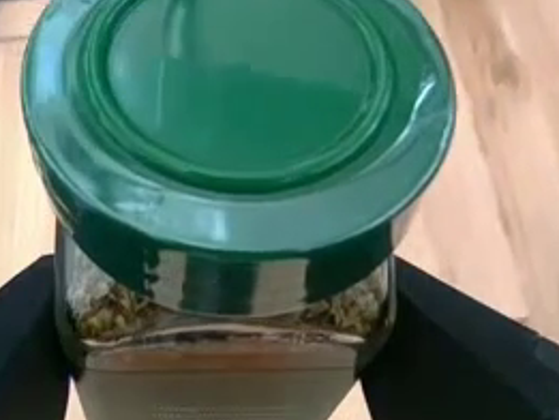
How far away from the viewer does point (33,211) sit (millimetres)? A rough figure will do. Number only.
275
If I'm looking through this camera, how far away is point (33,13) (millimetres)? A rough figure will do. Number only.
535
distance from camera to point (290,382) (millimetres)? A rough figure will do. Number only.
94
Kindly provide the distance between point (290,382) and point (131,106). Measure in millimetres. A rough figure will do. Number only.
46
